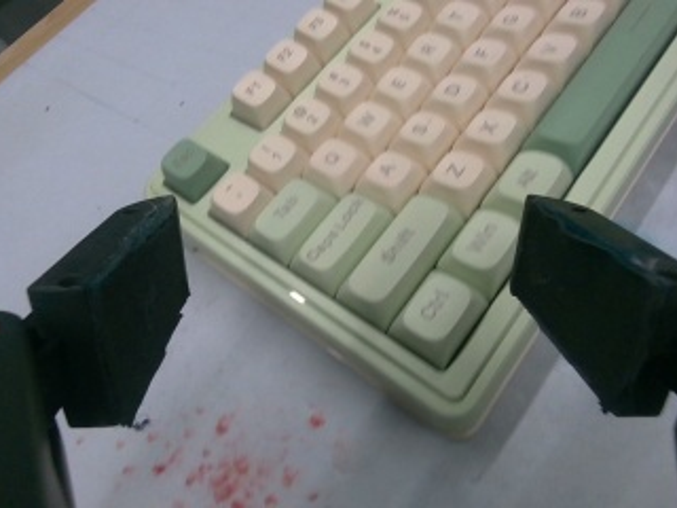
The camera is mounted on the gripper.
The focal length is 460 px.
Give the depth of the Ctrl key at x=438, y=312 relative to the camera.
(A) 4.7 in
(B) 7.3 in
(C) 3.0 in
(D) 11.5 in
A
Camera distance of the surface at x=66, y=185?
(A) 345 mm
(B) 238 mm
B
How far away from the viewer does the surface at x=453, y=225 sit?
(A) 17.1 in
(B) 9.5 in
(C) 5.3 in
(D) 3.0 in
C
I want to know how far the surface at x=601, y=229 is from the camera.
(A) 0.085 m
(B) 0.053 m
A
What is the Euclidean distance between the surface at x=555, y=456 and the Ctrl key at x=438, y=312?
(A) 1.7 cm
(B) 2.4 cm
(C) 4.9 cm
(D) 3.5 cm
C
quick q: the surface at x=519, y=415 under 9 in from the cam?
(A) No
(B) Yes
B
